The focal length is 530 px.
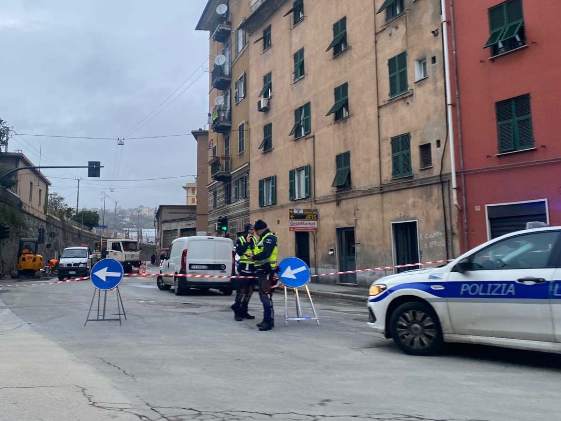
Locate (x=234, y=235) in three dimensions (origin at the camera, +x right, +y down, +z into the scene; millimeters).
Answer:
(-2966, 1578, 33989)

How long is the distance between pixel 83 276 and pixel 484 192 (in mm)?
21851

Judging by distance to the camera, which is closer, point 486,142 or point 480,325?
point 480,325

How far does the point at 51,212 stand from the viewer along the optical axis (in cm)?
5588

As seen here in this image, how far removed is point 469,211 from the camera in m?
16.5

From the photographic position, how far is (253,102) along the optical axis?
31.3 m

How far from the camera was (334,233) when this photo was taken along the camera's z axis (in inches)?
899

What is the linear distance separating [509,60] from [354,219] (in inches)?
331

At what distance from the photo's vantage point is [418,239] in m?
18.3

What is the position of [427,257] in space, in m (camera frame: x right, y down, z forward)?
(4.86, 1.56, 17.83)

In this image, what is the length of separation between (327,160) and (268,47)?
9.62 meters

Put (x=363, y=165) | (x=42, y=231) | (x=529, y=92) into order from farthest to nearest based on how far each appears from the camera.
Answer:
(x=42, y=231)
(x=363, y=165)
(x=529, y=92)

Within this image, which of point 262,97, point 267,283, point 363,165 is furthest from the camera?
point 262,97

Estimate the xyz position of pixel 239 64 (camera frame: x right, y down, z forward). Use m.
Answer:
(-2.67, -9.50, 34.50)

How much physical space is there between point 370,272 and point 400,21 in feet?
30.7

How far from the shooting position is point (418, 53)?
61.5ft

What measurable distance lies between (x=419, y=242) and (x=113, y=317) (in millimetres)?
11399

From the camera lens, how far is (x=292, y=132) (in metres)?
26.3

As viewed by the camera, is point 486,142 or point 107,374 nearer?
point 107,374

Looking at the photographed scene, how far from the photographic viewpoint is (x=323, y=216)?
23624 millimetres

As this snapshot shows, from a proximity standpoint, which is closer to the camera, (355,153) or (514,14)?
(514,14)

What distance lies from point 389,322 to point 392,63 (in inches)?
589

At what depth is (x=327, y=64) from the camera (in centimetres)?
2391
